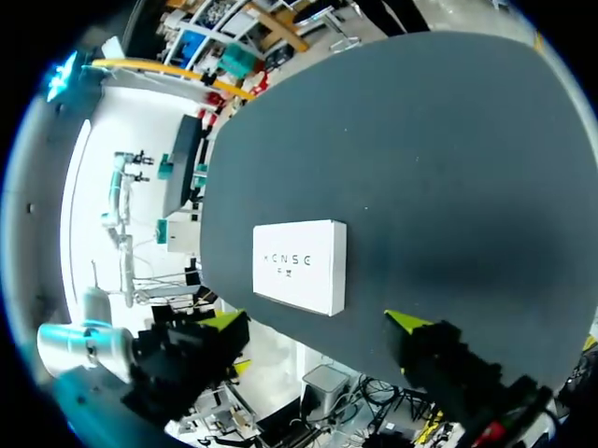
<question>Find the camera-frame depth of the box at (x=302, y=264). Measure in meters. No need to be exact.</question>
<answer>0.32 meters</answer>
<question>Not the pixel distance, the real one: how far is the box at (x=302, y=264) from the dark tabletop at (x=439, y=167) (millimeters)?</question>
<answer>264 millimeters</answer>
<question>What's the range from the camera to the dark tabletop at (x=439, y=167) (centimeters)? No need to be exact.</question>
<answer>22 centimeters</answer>
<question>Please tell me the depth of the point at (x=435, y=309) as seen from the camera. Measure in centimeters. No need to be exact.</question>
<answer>22 centimeters</answer>
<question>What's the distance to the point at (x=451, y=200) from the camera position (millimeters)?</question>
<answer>210 millimeters</answer>
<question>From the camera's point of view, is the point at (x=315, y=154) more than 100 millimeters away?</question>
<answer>yes</answer>
